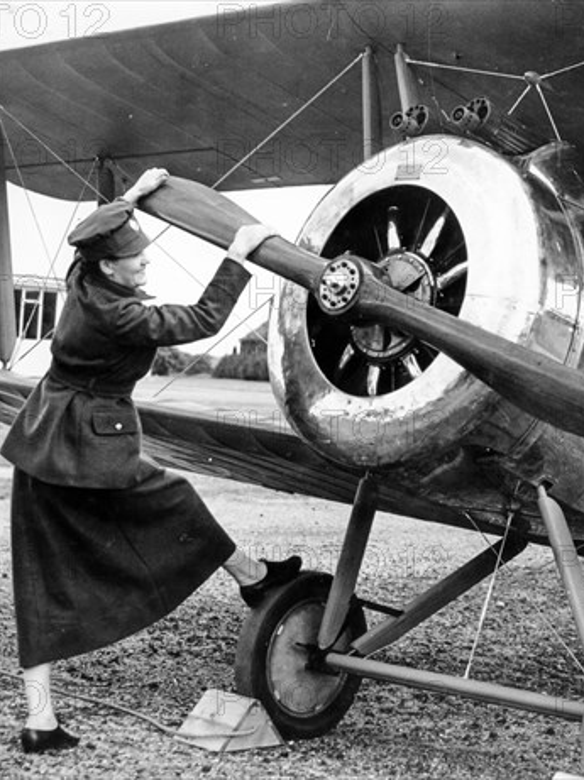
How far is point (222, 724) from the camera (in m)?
3.934
